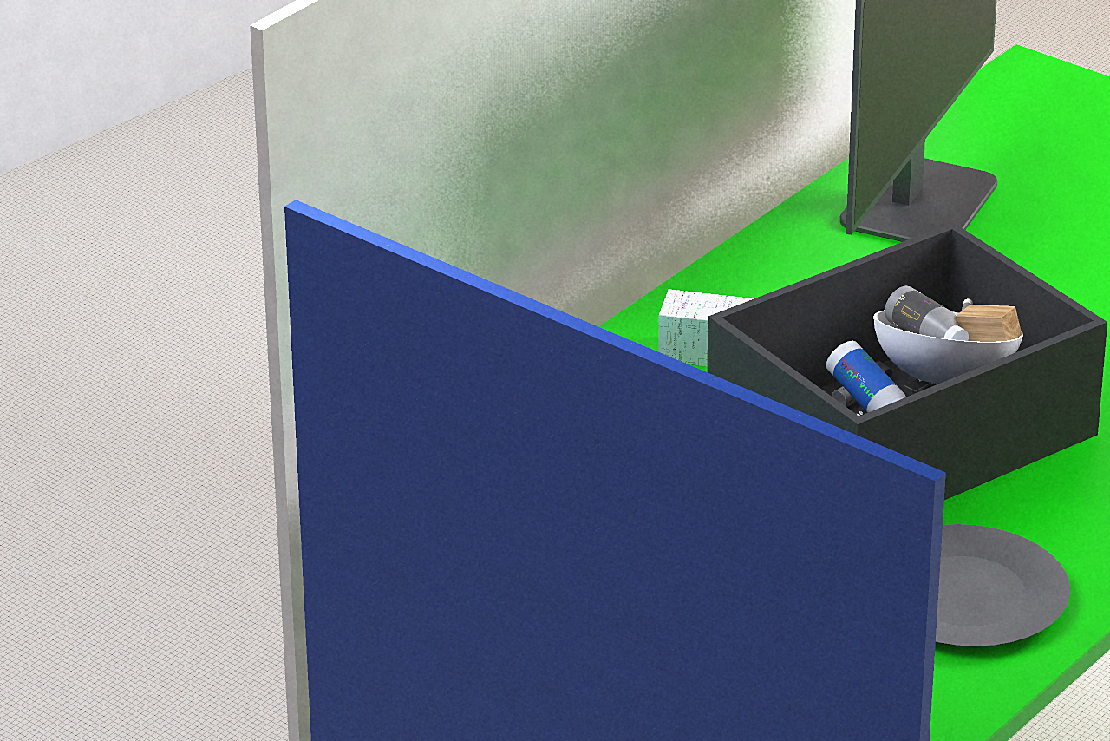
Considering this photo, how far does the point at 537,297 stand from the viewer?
521.5 centimetres

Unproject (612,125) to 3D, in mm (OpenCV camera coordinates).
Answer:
(79, -334, 5218)

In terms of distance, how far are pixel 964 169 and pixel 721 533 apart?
1.333 m

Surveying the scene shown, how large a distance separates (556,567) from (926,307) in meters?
0.676

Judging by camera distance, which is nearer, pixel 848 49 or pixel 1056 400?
pixel 1056 400

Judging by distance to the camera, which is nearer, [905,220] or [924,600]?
[924,600]

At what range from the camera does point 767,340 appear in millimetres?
4873

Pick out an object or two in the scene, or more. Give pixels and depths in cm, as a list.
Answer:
- plate (995,586): 460.0 cm
- monitor (904,108): 519.2 cm

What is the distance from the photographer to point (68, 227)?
7161mm

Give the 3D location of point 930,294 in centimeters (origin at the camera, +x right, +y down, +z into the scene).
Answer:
(49.2, -10.0, 501.6)

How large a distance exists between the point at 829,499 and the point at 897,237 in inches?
48.18

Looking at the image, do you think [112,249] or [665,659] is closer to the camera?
[665,659]

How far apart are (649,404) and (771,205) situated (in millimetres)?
1440

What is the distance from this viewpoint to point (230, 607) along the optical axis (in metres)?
6.151

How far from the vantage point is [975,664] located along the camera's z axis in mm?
4478

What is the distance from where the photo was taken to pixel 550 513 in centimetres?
442.2

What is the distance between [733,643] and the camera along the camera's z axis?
4.318 meters

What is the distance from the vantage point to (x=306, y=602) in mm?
4797
